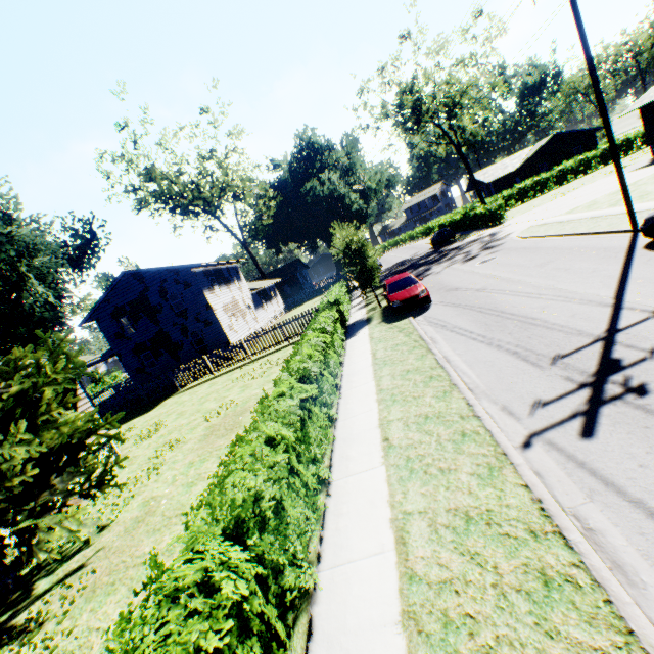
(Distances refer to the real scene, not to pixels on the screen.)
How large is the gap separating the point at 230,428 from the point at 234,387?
592 centimetres

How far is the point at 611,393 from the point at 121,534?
11021 millimetres

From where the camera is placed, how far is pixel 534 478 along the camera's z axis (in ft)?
14.5

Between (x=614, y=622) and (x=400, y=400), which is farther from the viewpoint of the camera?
(x=400, y=400)

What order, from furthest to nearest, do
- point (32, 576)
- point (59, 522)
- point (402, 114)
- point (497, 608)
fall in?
point (402, 114) > point (32, 576) > point (59, 522) > point (497, 608)

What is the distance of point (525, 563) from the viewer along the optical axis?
352 centimetres

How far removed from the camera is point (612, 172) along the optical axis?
3206 centimetres

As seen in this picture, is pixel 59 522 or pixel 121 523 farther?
pixel 121 523

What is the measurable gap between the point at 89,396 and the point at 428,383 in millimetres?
33374

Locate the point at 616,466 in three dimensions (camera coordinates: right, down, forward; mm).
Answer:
(3720, 1791, 4199)

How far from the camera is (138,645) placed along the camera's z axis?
9.53 ft

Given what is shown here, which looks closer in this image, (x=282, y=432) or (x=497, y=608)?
(x=497, y=608)

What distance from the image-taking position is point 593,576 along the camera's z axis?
3.16 m

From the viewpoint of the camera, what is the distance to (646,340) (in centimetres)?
623

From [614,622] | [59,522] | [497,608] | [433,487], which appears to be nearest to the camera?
[614,622]

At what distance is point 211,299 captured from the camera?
90.0 feet

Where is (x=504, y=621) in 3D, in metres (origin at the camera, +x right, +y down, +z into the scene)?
(1.70, 2.83, 3.14)

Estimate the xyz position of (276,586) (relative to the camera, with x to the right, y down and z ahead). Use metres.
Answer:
(-0.61, 3.11, 3.93)

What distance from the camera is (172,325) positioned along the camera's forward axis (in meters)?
27.8

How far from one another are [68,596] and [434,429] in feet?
27.1

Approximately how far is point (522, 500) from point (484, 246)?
23.5 m

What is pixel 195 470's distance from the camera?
9820 millimetres

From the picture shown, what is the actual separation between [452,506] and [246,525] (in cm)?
281
